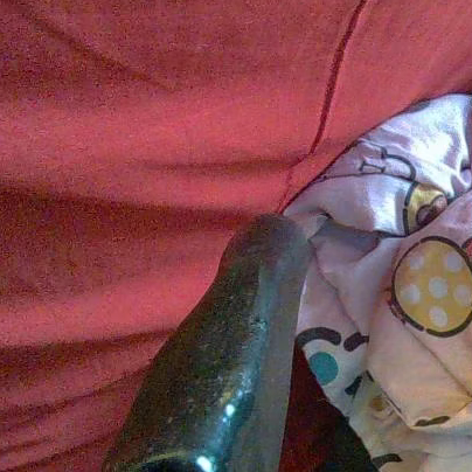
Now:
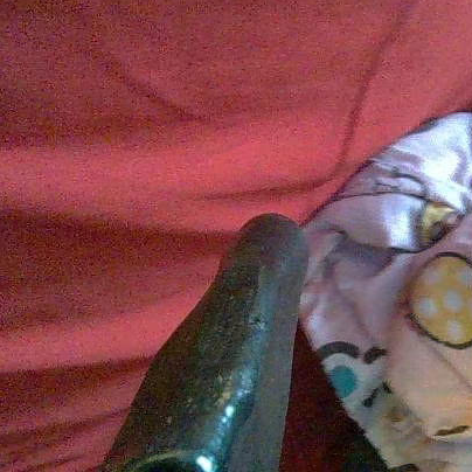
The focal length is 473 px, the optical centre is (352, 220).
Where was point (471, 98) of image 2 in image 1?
[466, 79]
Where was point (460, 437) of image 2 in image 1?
[441, 428]
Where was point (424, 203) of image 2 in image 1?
[412, 185]
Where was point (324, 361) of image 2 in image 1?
[304, 347]
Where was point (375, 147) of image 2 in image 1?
[361, 126]
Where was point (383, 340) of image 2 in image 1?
[366, 327]
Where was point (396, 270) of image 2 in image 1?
[381, 254]
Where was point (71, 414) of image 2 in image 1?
[33, 396]
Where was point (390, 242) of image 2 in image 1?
[375, 225]
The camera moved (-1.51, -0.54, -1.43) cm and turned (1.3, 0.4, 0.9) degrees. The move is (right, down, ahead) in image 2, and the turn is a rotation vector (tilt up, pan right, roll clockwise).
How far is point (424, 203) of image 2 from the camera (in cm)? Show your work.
Match in image 1: (412, 185)
Lens distortion: small
With the camera's turn undone = (412, 185) rotated by (-1.3, -0.4, -0.9) degrees = (408, 195)
Disparity in x = 408 - 424 = -16 px
Pixels from centre = 408 - 352 = 56 px
Depth = (focal length * move right - pixels from centre * move ahead) / disparity = (473 * (-1.51) - 56 * (-1.43)) / (-16) = (-714.23 - (-80.08)) / (-16) = -634.15 / (-16) = 39.6 cm
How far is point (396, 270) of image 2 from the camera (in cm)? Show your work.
Match in image 1: (381, 254)
Lens distortion: small
With the camera's turn undone = (381, 254) rotated by (-1.3, -0.4, -0.9) degrees = (378, 264)
Disparity in x = 378 - 396 = -18 px
Pixels from centre = 378 - 352 = 26 px
Depth = (focal length * move right - pixels from centre * move ahead) / disparity = (473 * (-1.51) - 26 * (-1.43)) / (-18) = (-714.23 - (-37.18)) / (-18) = -677.05 / (-18) = 37.6 cm
